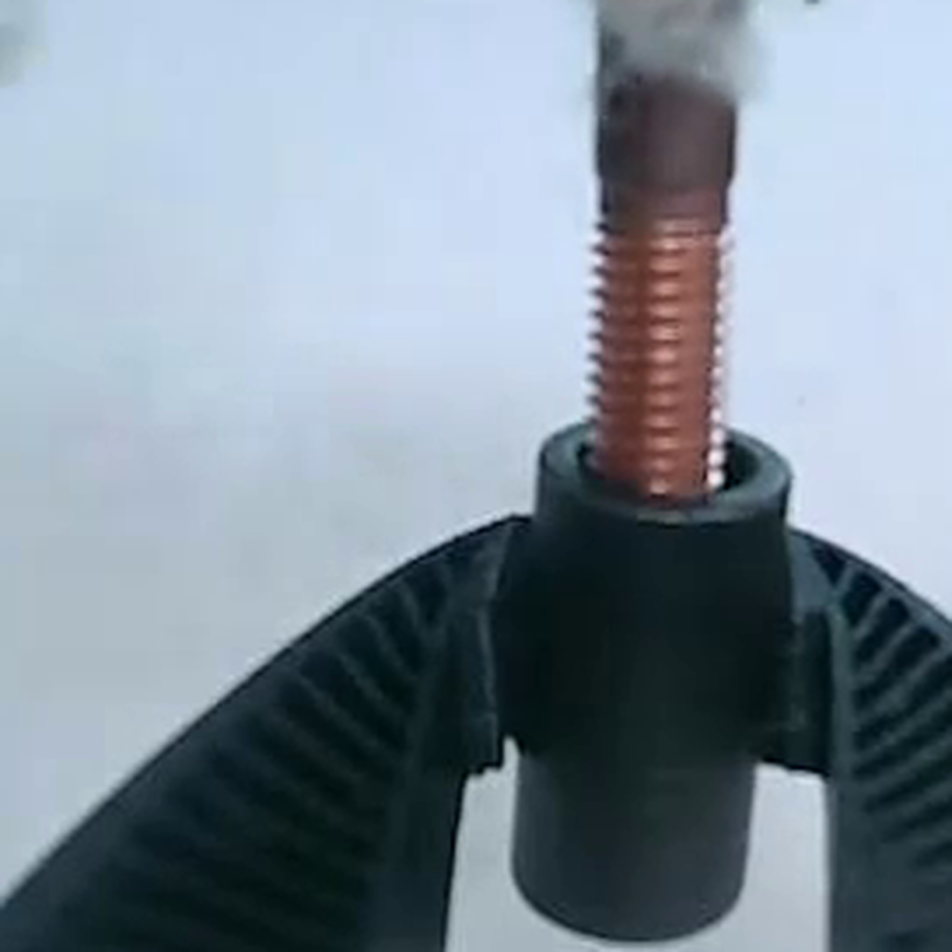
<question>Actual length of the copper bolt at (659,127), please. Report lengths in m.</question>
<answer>0.030 m end to end.</answer>
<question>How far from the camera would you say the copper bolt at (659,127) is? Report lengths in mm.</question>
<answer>It's 110 mm away.</answer>
